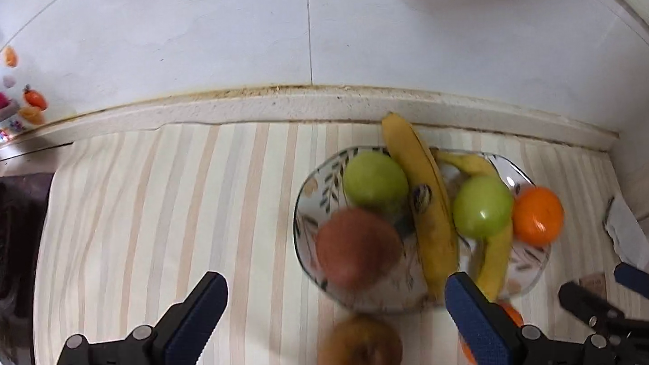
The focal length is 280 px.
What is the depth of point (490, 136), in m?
0.318
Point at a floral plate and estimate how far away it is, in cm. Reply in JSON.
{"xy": [399, 292], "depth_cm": 23.1}
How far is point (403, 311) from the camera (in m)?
0.213
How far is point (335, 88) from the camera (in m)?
0.284
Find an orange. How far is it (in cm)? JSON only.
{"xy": [537, 208], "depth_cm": 21.6}
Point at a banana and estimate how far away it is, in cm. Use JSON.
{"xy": [436, 237], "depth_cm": 22.5}
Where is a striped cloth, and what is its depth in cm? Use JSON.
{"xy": [148, 210], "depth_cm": 26.7}
